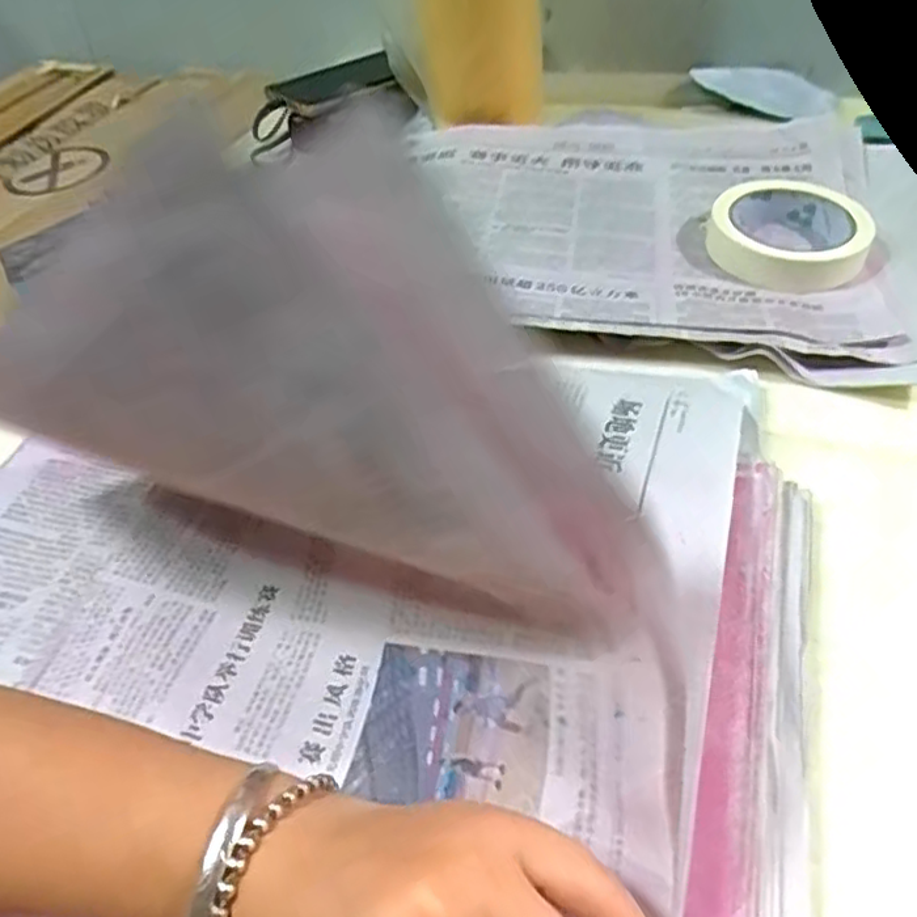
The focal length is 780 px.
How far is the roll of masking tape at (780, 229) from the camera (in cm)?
50.9
